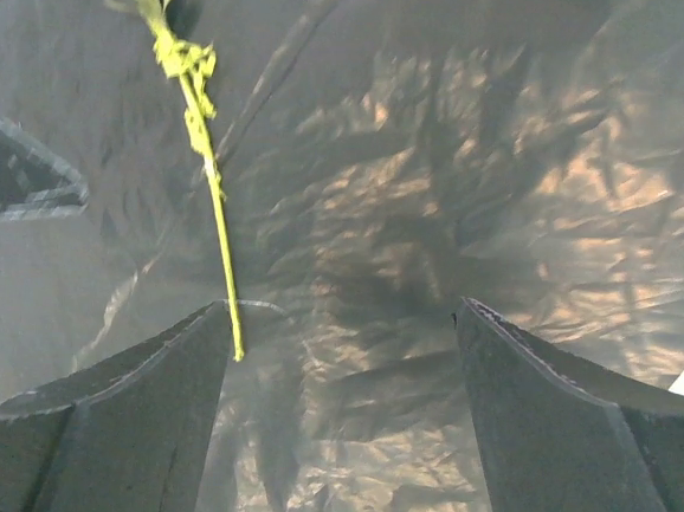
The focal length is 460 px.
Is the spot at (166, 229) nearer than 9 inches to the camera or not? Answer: no
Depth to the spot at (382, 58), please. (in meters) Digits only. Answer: 0.261
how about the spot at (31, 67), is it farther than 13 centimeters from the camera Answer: yes
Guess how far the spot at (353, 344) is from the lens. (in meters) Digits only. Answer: 0.256
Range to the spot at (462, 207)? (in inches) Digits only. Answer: 9.7
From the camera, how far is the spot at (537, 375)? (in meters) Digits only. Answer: 0.086
